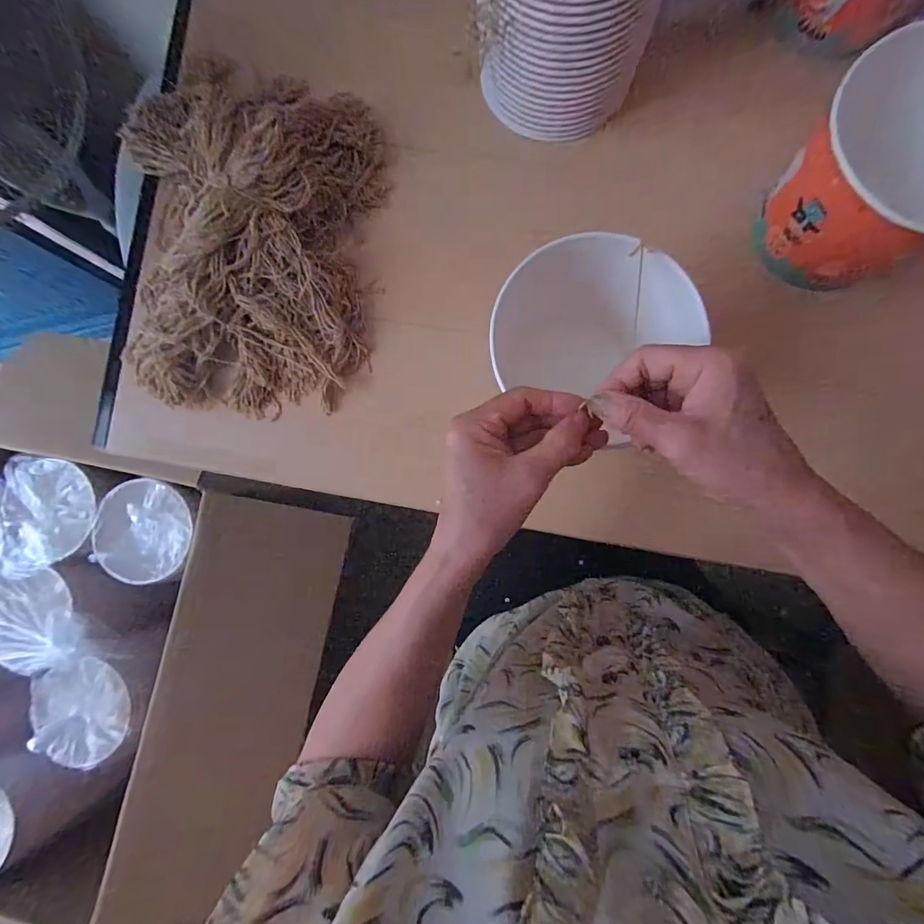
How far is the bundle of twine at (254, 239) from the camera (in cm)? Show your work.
Edge pixels: (254, 81), (252, 417)
Actual span ≈ 35.2 cm
Apparent span = √((254 - 252)² + (417 - 81)²) = 336 px
Focal length ≈ 450 px
Distance = focal length · actual span / apparent span = 450 · 35.2 / 336 = 47.1 cm
